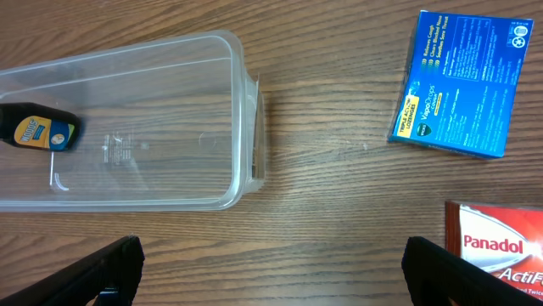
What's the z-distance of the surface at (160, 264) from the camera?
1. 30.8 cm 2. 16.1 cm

1

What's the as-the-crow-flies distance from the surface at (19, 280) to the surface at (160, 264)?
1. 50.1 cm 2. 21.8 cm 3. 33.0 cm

2

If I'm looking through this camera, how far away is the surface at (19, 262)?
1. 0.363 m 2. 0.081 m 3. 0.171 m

1

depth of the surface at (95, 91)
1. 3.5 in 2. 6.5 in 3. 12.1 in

3

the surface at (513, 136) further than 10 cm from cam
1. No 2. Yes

2

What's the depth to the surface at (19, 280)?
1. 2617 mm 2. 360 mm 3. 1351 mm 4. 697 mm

2

